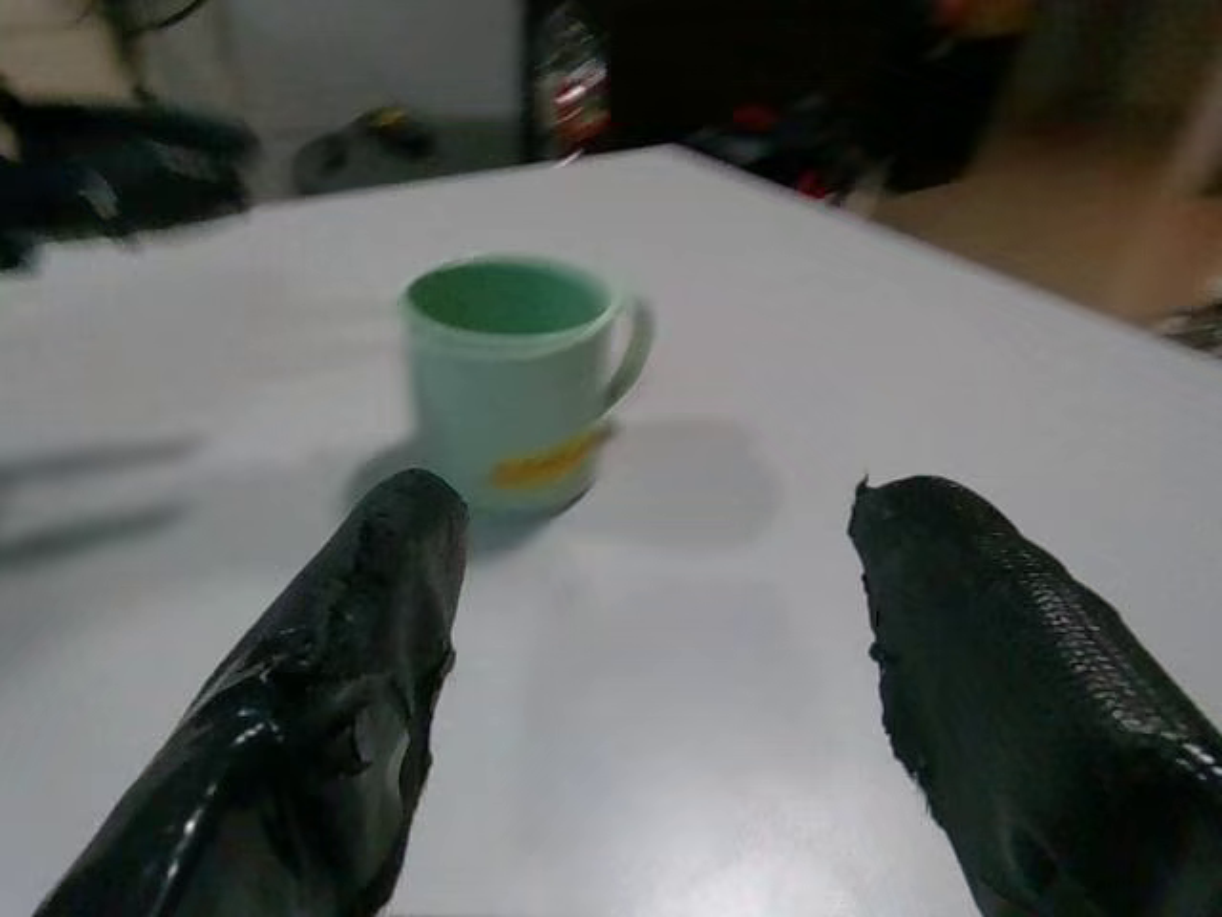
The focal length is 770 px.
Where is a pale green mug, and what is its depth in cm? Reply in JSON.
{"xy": [516, 390], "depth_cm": 26.9}
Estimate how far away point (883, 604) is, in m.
0.091
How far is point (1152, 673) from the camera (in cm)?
6.2
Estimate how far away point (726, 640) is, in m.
0.264
